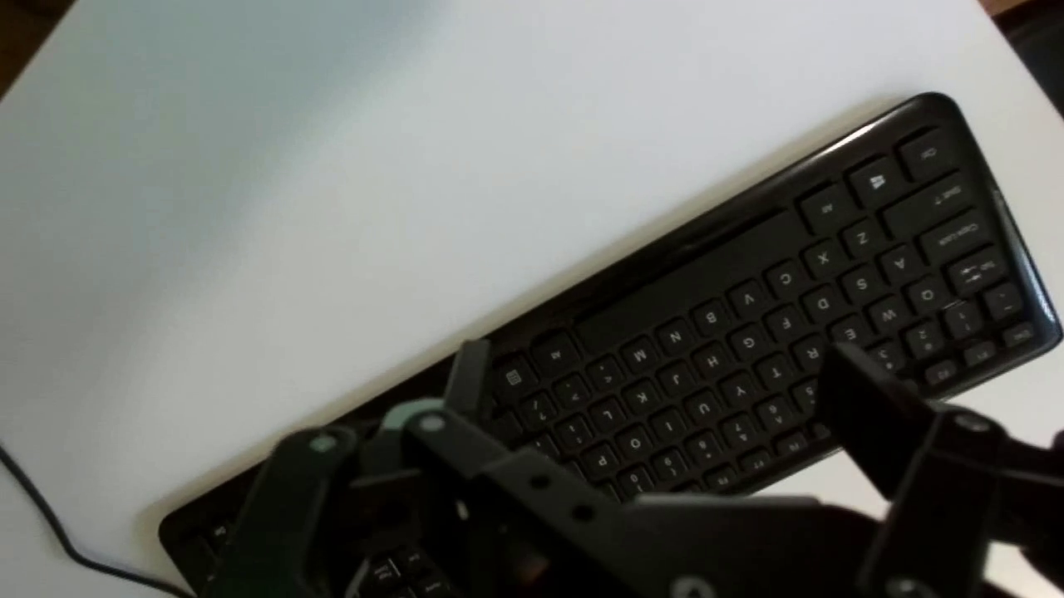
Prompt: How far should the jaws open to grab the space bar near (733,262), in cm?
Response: ~1.9cm.

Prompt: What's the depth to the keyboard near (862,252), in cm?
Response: ~27.5cm.

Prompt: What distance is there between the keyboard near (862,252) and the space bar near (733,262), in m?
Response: ~0.057m.

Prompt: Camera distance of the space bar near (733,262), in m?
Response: ~0.279m.

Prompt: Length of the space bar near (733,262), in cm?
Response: ~11.3cm.

